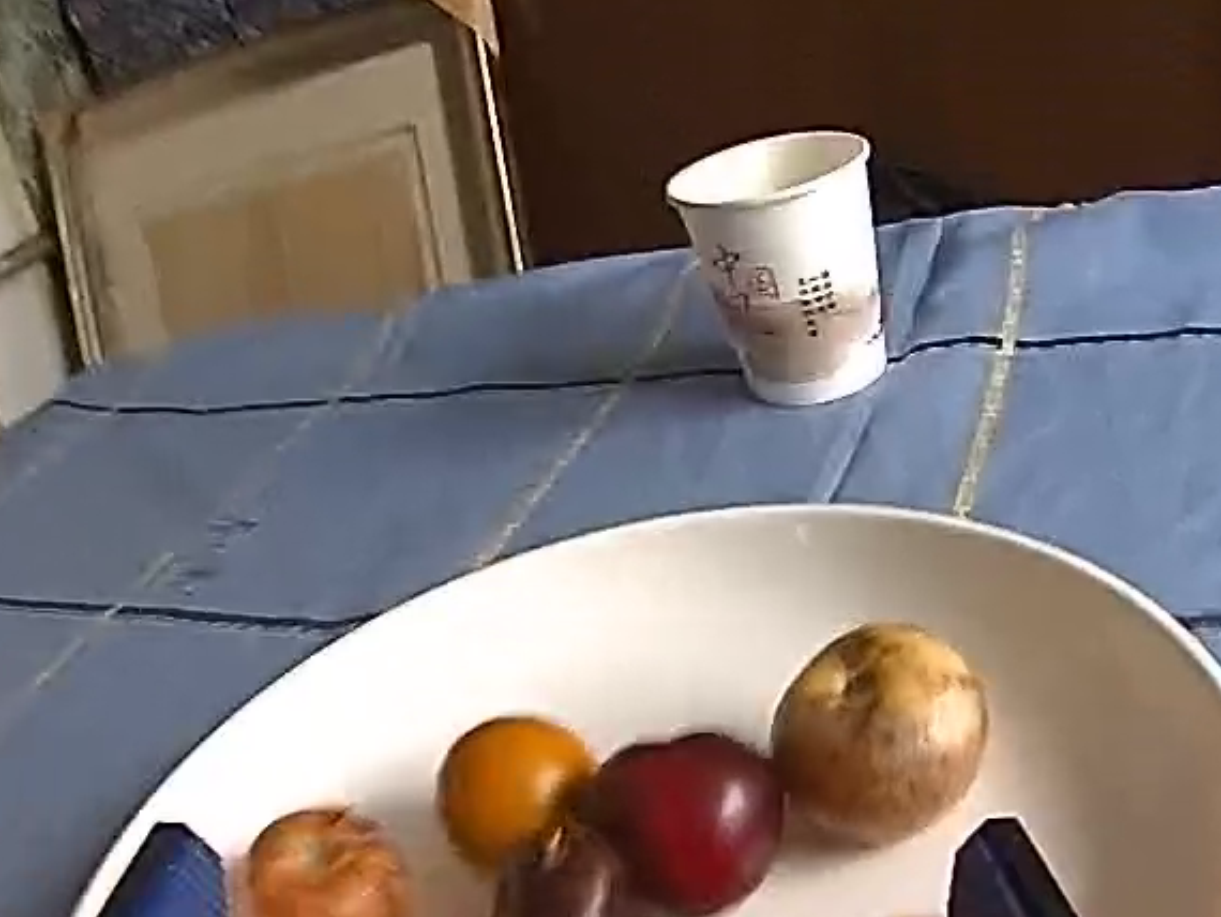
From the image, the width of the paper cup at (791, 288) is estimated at 62 millimeters.
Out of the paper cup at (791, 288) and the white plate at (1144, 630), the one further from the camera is the paper cup.
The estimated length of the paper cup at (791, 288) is 103 millimeters.
